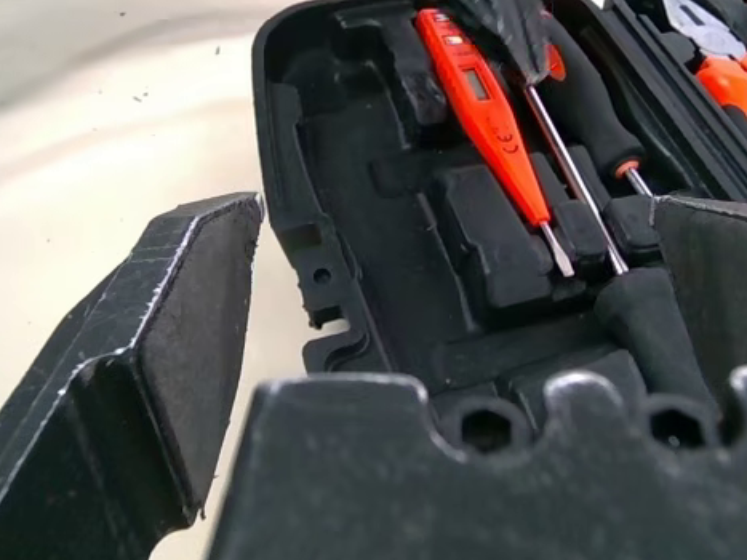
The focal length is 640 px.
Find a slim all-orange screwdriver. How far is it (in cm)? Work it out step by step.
Position in the image: (490, 125)
Edge pixels: (478, 152), (520, 131)
Size in the image = sqrt((520 - 478)^2 + (152 - 131)^2) = 47 px
Actual size ≈ 1.6 cm
Distance = focal length * actual size / size in the image = 640 * 1.6 / 47 = 21.8 cm
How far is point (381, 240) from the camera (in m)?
0.208
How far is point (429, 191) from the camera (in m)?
0.217
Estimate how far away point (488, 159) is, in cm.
21.5
